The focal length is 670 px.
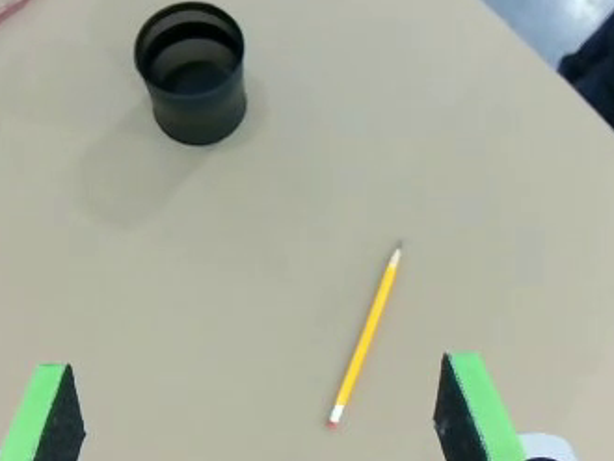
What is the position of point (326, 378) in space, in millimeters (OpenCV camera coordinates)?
(16, 116, 524)

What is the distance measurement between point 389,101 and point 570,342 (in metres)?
0.261

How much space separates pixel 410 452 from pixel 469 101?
306 millimetres

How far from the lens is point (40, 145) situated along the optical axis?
0.555 meters

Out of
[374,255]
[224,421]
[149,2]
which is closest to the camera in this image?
[224,421]

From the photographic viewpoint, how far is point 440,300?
1.787 feet

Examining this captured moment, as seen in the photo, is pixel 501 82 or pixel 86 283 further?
pixel 501 82

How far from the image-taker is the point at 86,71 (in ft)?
1.884

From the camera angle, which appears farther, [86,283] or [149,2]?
[149,2]

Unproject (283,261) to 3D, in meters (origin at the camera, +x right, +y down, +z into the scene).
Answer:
(-0.018, 0.025, 0.545)

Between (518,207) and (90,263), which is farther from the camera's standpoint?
(518,207)

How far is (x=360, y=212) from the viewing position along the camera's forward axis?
55.9cm

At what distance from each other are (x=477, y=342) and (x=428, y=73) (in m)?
0.241

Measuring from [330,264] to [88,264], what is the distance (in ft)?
0.646

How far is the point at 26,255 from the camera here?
1.741ft

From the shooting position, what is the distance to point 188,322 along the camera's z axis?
0.528 meters

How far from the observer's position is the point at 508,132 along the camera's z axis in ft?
1.919

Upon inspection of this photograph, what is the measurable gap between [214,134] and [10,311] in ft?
0.739

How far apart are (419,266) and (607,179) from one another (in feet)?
0.658

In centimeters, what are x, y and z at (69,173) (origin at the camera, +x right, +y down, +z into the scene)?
(-20.1, -4.7, 55.1)

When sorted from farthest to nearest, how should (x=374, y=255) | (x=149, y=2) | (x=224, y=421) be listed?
(x=149, y=2), (x=374, y=255), (x=224, y=421)

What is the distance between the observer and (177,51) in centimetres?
52.3

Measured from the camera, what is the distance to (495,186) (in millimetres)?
572
